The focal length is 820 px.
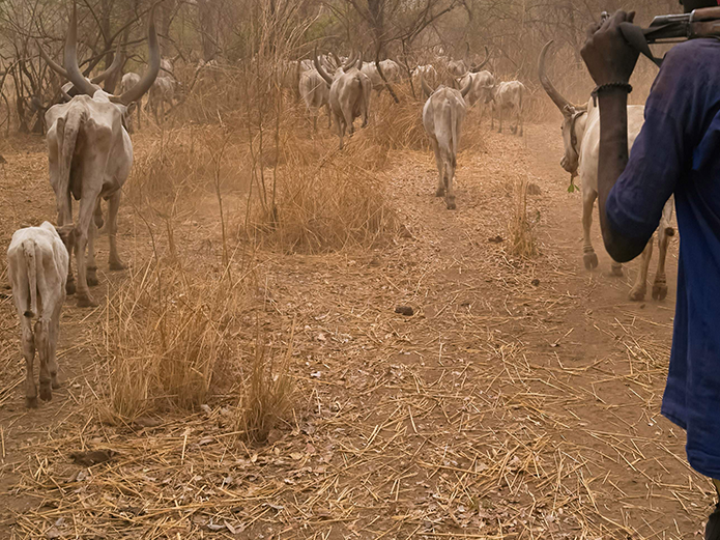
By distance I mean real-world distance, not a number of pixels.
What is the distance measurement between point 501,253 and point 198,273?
2663mm

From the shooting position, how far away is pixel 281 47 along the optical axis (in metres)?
6.27

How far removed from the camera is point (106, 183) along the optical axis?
20.5 feet

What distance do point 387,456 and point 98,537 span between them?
122cm

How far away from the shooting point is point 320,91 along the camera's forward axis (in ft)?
45.5

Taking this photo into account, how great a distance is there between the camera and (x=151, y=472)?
12.6ft

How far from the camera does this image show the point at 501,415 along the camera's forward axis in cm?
428

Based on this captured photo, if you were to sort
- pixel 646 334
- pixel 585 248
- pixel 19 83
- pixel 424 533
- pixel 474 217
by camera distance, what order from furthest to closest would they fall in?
pixel 19 83
pixel 474 217
pixel 585 248
pixel 646 334
pixel 424 533

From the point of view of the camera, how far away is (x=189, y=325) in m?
4.42

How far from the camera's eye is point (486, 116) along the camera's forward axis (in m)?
16.4

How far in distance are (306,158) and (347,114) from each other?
3437 mm

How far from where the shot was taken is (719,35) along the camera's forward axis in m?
1.53

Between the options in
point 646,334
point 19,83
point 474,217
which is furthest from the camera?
point 19,83

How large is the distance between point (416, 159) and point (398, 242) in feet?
16.0

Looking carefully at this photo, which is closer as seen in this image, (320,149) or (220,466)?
(220,466)

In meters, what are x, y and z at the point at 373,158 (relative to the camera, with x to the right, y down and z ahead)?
(0.19, -1.43, 10.60)

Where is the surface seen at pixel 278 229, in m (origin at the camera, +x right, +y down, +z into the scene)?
(-0.68, -0.36, 7.32)

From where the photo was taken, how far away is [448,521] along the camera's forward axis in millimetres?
3370

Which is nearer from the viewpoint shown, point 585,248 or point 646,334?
point 646,334

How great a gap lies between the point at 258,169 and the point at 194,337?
4.66 m

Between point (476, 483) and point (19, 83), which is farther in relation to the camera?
point (19, 83)

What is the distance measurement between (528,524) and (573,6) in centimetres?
1817

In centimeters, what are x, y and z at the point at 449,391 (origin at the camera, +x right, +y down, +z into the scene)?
(50, 67, 458)
